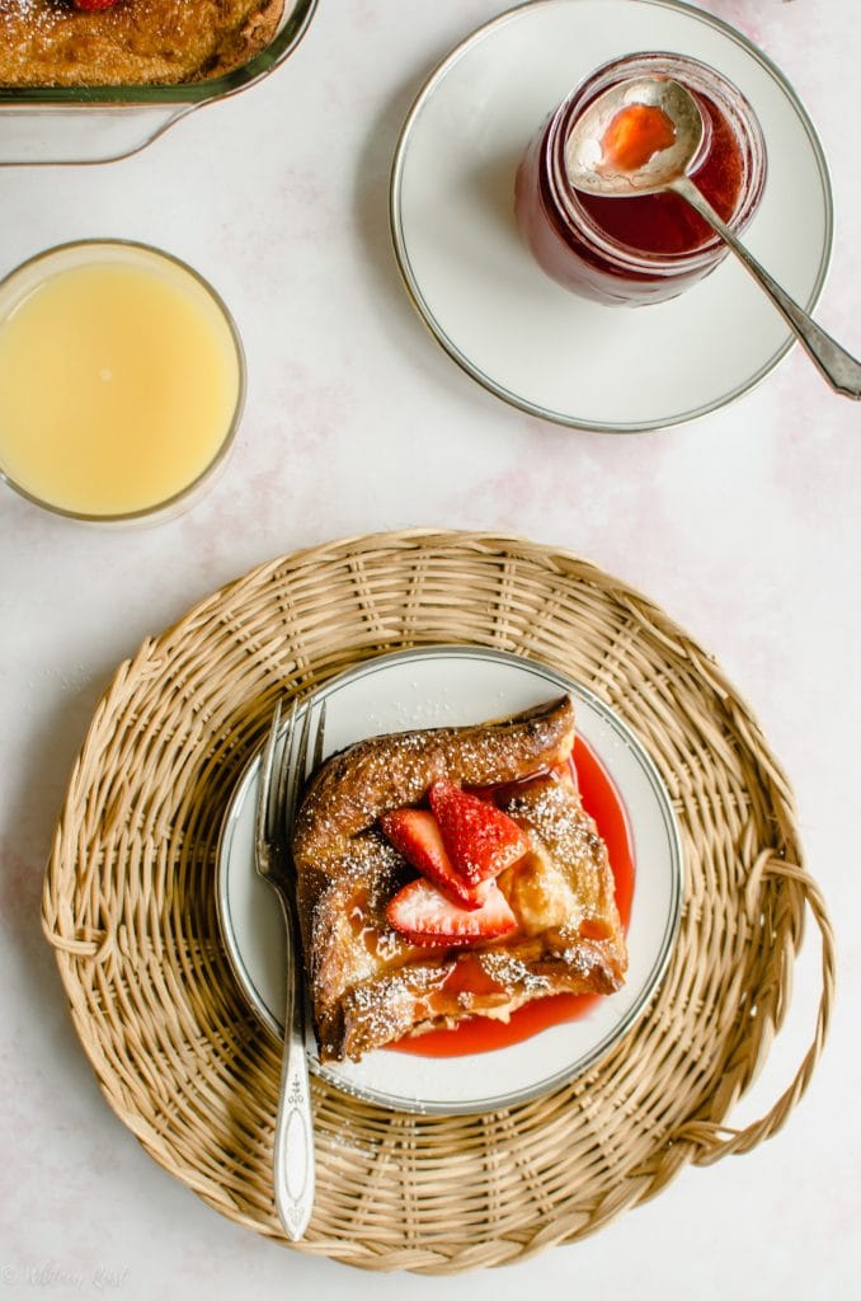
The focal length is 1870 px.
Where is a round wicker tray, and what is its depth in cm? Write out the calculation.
Location: (231, 1058)
Endpoints: (69, 784), (817, 1051)
Span in pixels = √((817 - 69)² + (1051 - 784)²) = 794 px
Real span ≈ 26.7 cm
Distance = focal length · real span / span in pixels = 1870 · 26.7 / 794 = 62.9 cm
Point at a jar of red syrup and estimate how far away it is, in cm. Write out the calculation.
Location: (640, 222)
Endpoints: (544, 269), (749, 108)
Span in pixels = √((749 - 544)² + (269 - 108)²) = 261 px
Real span ≈ 8.3 cm
Distance = focal length · real span / span in pixels = 1870 · 8.3 / 261 = 59.5 cm
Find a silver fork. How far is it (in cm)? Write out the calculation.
Location: (293, 1011)
Endpoints: (278, 703), (293, 1241)
Span in pixels = √((293 - 278)² + (1241 - 703)²) = 538 px
Real span ≈ 17.4 cm
Distance = focal length · real span / span in pixels = 1870 · 17.4 / 538 = 60.5 cm
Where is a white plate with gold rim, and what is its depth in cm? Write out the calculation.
Location: (460, 705)
Endpoints: (460, 647), (471, 1112)
Span in pixels = √((471 - 460)² + (1112 - 647)²) = 465 px
Real span ≈ 15.4 cm
Distance = focal length · real span / span in pixels = 1870 · 15.4 / 465 = 61.9 cm
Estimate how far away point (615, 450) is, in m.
0.665
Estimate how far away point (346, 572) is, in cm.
63.3
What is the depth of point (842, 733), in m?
0.678
